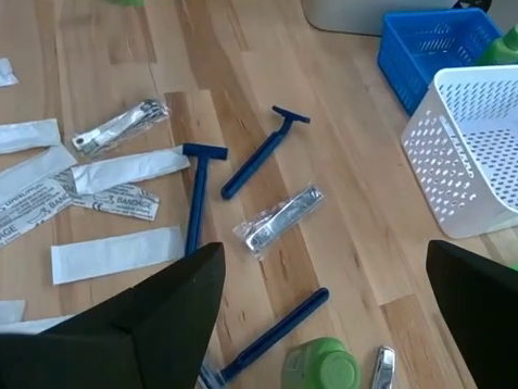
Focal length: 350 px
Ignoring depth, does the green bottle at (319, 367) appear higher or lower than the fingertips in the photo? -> Lower.
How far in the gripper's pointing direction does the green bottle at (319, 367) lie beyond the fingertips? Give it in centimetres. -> 3.9
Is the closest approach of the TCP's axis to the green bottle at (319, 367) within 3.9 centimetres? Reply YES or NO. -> NO.
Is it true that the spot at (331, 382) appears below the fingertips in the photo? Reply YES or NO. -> YES.
